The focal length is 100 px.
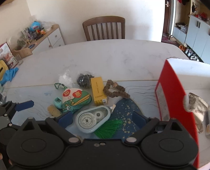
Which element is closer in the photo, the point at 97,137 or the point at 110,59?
the point at 97,137

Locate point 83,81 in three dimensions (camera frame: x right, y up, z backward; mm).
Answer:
(-56, 22, -269)

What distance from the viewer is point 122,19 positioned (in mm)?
794

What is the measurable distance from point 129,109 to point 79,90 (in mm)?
129

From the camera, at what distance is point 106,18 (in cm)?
81.6

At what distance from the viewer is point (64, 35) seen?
1042 millimetres

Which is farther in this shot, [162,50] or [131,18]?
[131,18]

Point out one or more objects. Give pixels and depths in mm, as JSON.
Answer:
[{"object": "pale blue correction tape dispenser", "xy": [92, 119], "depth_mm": 202}, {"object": "dark crumpled packet", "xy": [84, 80], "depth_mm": 271}, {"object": "red cardboard box", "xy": [170, 98], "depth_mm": 156}, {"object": "green tassel", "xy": [111, 129], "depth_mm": 200}, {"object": "white marble desk", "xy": [105, 57], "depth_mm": 367}, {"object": "wooden chair", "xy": [104, 20], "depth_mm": 831}]

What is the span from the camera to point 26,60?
51.5 centimetres

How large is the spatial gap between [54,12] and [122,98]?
4.020 feet

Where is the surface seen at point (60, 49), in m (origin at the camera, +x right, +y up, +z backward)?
(-0.237, 0.224, -0.479)

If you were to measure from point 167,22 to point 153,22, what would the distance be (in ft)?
6.542

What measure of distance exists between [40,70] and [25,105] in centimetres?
27.1

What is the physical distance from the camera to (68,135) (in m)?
0.061

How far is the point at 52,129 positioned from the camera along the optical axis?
0.217 ft

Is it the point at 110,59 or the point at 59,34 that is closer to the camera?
the point at 110,59

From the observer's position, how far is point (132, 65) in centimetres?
32.0

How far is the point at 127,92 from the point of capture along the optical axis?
257mm
